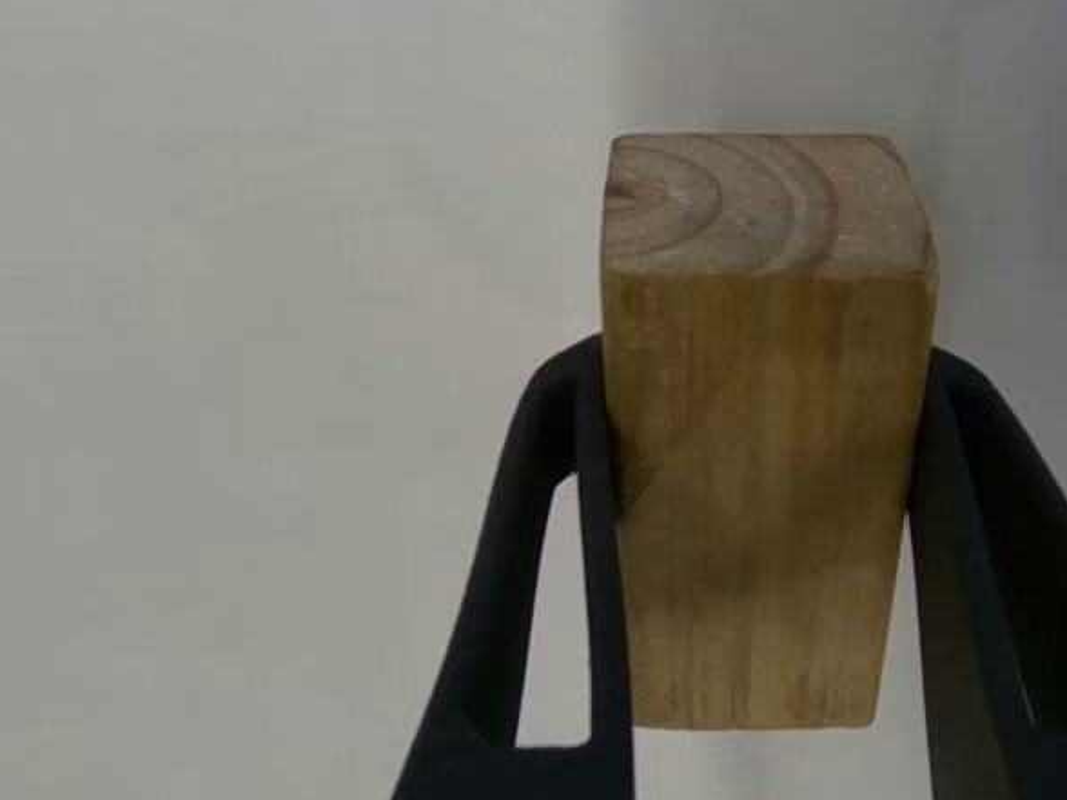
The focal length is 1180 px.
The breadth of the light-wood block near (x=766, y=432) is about 0.029 m.
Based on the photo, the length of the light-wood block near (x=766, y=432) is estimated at 0.064 m.
